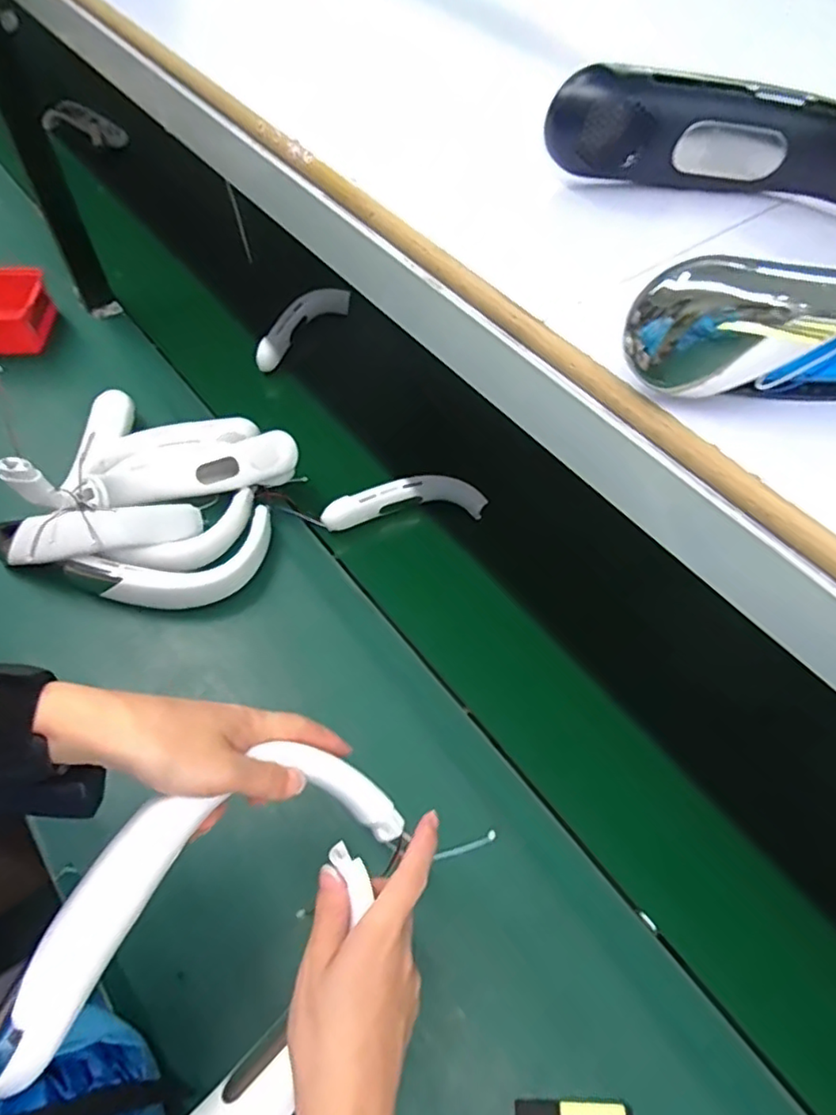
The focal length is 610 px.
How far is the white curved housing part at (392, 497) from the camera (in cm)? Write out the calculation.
Edges: (321, 514), (487, 499)
Real size ≈ 20.8 cm
Size in the image = √((487 − 321)² + (514 − 499)²) = 167 px
Distance = focal length × real size ÷ size in the image = 610 × 20.8 ÷ 167 = 76.0 cm
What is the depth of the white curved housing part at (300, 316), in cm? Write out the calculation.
Edges: (255, 362), (348, 291)
Real size ≈ 18.4 cm
Size in the image = √((348 − 255)² + (362 − 291)²) = 117 px
Distance = focal length × real size ÷ size in the image = 610 × 18.4 ÷ 117 = 95.9 cm
